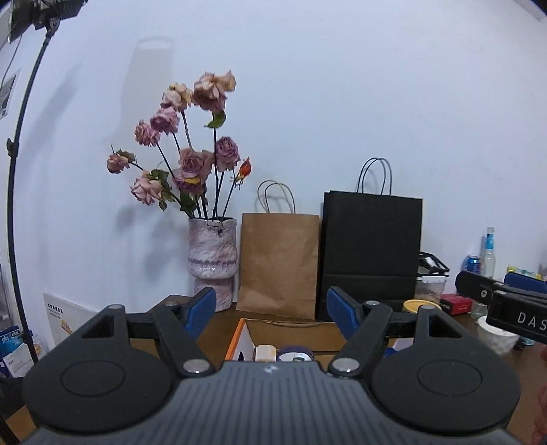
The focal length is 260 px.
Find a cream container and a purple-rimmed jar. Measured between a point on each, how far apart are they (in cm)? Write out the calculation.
Cream container: pixel (265, 352), depth ≈ 38.8 cm
Purple-rimmed jar: pixel (294, 354), depth ≈ 44.2 cm
Gap across the image ≈ 6.4 cm
Depth gap = 44.2 - 38.8 = 5.4 cm
Total distance = √(gap across the image² + depth gap²) = √(6.4² + 5.4²) = 8.4 cm
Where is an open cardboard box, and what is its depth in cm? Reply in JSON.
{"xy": [290, 330], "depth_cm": 45.5}
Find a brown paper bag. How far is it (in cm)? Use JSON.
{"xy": [278, 260], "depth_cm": 65.4}
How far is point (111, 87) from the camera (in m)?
0.725
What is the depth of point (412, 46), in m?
0.626
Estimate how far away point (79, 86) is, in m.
0.735
